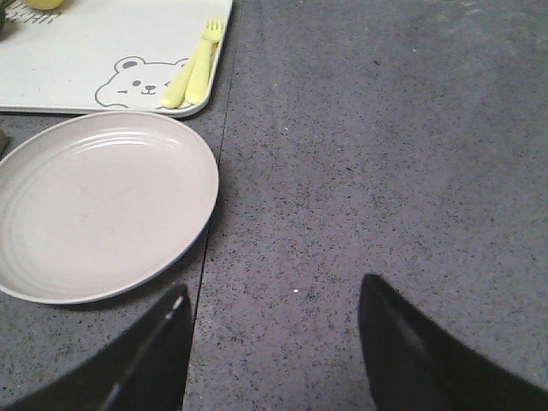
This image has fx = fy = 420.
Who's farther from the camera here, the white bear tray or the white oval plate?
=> the white bear tray
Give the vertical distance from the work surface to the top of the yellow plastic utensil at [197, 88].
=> about 1.6 centimetres
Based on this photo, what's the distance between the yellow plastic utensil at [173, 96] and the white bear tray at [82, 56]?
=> about 14.9 centimetres
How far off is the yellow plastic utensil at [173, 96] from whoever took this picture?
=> about 44.9 centimetres
